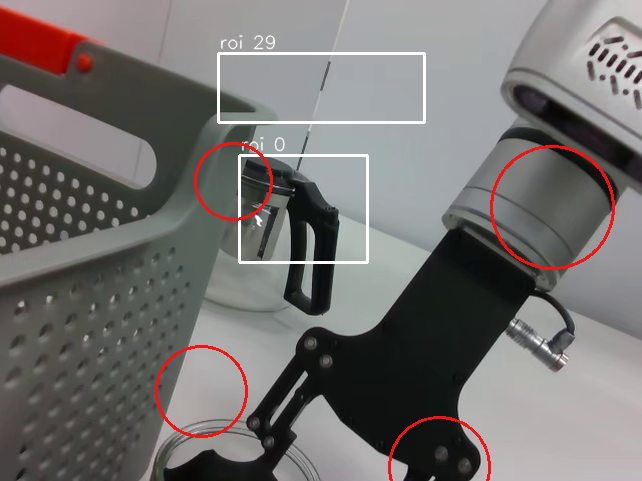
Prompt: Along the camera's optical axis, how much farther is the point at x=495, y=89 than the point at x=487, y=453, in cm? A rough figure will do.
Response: 39cm.

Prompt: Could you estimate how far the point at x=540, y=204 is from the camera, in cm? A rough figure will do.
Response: 24cm.

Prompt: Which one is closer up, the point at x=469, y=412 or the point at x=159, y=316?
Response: The point at x=159, y=316.

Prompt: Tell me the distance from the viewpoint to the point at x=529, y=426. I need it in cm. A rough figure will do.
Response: 48cm.

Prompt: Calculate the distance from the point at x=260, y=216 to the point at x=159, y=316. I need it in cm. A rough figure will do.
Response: 26cm.

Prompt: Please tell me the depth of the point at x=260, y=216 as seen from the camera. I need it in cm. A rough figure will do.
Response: 50cm.

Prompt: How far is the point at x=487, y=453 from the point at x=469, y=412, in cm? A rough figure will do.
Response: 5cm.

